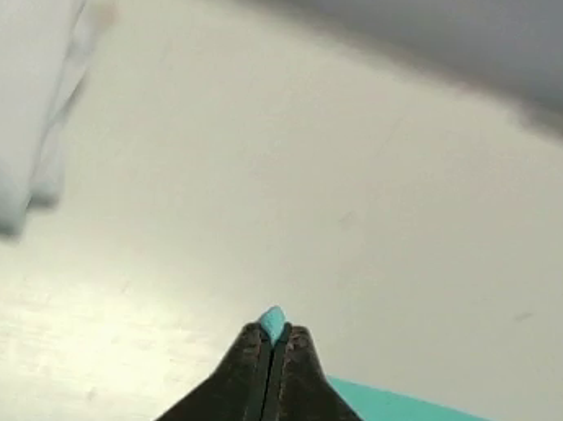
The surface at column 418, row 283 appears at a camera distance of 57.5 cm.
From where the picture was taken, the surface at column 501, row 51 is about 65.4 cm away.
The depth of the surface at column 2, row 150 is 42.6 cm.
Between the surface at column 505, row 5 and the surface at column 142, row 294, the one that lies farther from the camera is the surface at column 505, row 5.
